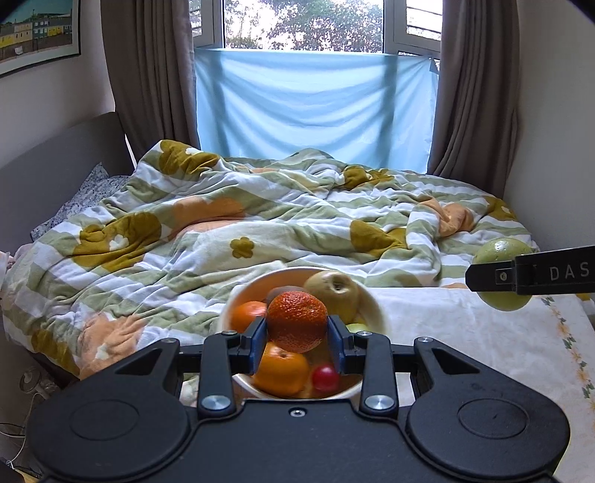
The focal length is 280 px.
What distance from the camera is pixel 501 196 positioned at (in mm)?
1175

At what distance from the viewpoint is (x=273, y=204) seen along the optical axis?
2.946ft

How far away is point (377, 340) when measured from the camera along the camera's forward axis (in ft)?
0.325

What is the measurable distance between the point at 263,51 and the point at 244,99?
296 millimetres

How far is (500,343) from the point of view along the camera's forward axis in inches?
11.77

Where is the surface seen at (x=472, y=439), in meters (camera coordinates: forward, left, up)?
(0.041, -0.038, -0.039)

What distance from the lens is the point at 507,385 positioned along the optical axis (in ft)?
0.184

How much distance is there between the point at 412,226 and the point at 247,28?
130.8 centimetres

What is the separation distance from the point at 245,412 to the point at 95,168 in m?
1.434

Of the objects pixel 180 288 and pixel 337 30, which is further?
pixel 337 30

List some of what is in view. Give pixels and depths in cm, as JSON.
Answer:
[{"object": "mandarin", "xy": [297, 321], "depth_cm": 13.8}, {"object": "bowl", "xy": [375, 308], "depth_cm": 32.5}, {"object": "small red fruit", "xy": [324, 377], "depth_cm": 25.8}]

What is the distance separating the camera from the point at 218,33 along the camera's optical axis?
1055 mm

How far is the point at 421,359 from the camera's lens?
0.083 meters

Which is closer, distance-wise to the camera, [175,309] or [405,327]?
[405,327]

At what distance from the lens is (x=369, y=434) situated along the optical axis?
0.051 m

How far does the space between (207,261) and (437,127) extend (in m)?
1.266

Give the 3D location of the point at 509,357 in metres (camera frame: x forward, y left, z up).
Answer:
(0.280, -0.291, -0.134)

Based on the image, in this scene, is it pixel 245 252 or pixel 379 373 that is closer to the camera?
pixel 379 373
